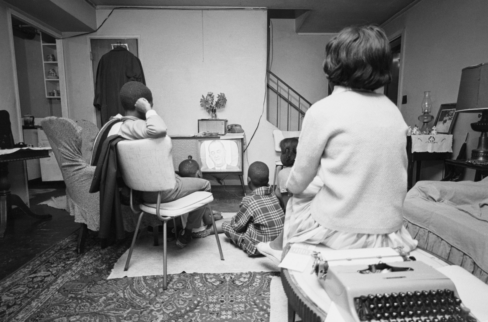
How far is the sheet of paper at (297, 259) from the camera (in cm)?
83.0
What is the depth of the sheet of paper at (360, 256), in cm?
73.4
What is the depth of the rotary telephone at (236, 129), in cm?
410.9
